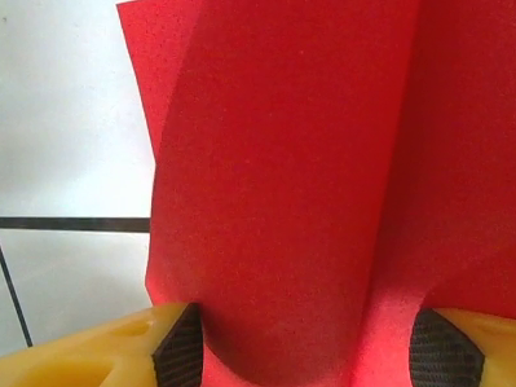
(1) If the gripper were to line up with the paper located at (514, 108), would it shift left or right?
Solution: Right
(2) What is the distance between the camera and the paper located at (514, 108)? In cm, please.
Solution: 6.9cm
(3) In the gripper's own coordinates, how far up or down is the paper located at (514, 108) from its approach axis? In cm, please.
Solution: Up: 4.5cm
